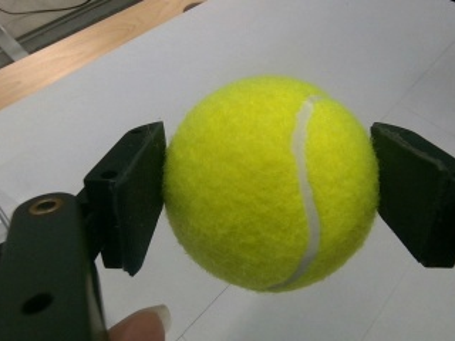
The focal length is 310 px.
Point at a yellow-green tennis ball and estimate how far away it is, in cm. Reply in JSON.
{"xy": [270, 171], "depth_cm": 8.1}
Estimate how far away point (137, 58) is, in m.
0.366
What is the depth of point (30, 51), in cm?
150.1
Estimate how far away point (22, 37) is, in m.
1.560
